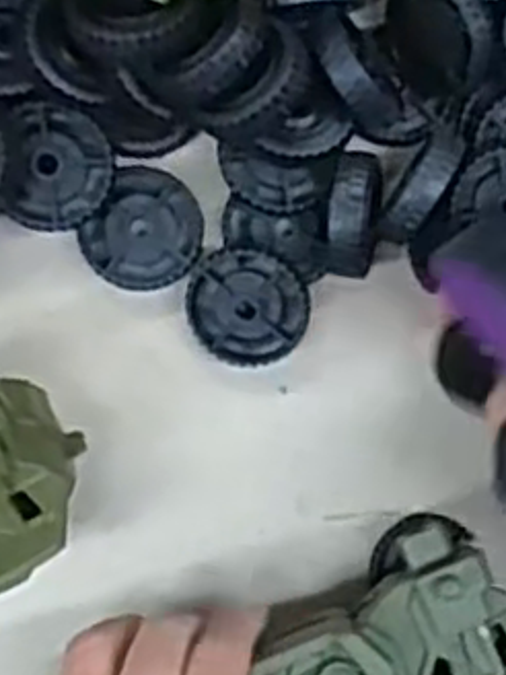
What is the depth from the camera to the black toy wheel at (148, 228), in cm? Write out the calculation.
Edge pixels: (78, 228), (204, 228)
Physical size across the view ≈ 4.6 cm
Size in the image = 204 - 78 = 126 px
Focal length ≈ 1320 px
Distance = focal length · physical size / size in the image = 1320 · 4.6 / 126 = 48.2 cm
